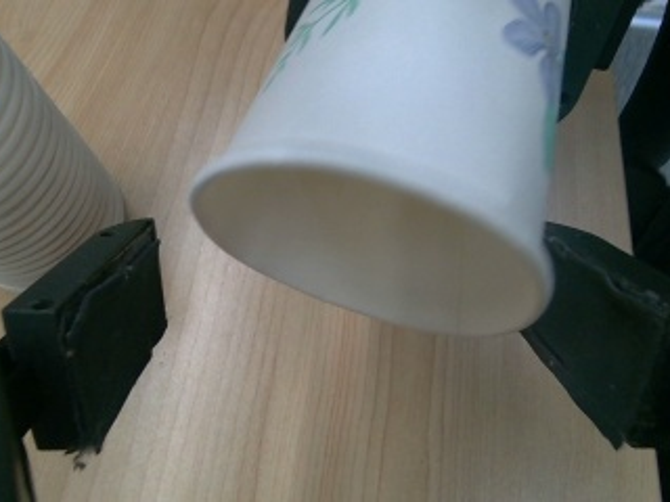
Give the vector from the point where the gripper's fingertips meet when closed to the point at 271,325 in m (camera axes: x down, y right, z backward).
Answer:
(0.031, -0.032, -0.087)

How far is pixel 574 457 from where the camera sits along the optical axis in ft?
0.607

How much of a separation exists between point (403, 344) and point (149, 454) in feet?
0.372

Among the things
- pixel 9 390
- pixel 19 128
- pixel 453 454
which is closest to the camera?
pixel 9 390

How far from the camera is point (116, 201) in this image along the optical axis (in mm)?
208

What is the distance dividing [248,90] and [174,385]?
0.159 meters

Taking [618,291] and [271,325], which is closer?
[618,291]

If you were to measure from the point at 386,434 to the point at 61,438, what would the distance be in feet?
0.456

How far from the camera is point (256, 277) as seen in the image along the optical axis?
208mm

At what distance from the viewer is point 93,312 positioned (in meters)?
0.071

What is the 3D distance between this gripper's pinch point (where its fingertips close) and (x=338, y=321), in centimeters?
9.4

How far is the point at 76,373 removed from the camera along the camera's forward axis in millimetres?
67

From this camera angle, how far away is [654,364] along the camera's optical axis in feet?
0.212

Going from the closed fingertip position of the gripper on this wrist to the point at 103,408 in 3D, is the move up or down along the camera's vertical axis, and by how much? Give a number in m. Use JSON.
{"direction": "down", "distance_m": 0.025}

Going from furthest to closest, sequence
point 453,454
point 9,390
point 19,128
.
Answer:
point 453,454 → point 19,128 → point 9,390

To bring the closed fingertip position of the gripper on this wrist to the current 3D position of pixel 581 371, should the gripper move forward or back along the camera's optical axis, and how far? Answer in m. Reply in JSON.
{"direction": "back", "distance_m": 0.034}

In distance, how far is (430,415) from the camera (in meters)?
0.188

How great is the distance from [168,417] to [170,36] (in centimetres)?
21.3

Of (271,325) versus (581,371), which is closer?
(581,371)

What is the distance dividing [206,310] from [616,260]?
164mm

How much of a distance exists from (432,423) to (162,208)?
158 mm

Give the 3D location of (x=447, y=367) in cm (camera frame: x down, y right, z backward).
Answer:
(5.0, 4.7, -19.6)

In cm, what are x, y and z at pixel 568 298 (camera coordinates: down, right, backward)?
(0.8, 4.0, -8.1)

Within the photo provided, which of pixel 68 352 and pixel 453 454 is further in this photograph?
pixel 453 454

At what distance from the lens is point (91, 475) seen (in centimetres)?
17.4

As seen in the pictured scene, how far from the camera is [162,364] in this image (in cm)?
19.1

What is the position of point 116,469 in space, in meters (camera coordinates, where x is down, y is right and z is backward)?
(0.087, -0.087, -0.175)
